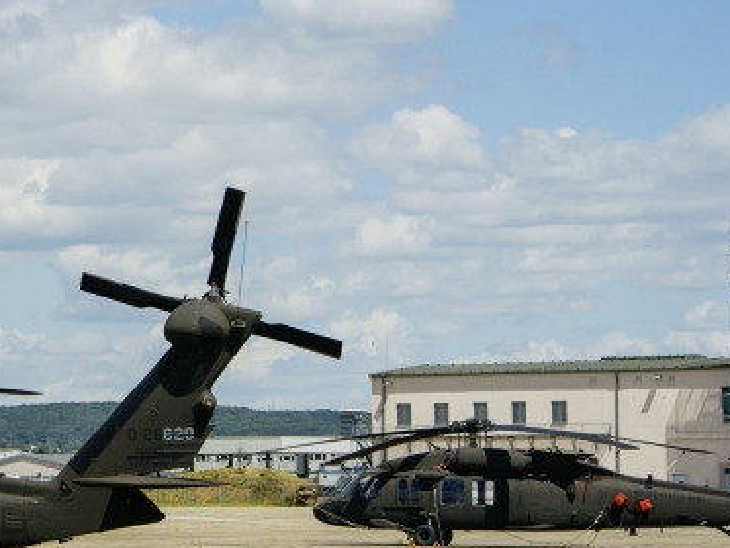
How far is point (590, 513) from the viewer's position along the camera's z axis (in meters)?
54.7

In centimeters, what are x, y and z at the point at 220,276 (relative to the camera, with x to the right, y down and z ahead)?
(-219, 5, 3135)

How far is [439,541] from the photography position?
54.9 m

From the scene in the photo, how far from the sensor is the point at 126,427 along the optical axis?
3098 centimetres

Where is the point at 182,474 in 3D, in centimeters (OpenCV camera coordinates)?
(-277, 306, 3151)

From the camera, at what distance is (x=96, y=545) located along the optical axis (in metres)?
64.2

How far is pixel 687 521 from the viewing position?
55658 mm

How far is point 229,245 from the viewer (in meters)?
31.4

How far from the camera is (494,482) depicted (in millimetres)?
54274

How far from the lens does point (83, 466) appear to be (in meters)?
30.9

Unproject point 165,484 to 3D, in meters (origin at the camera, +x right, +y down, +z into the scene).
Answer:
(-2.96, 3.12, 30.63)

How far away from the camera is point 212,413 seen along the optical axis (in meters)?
31.9
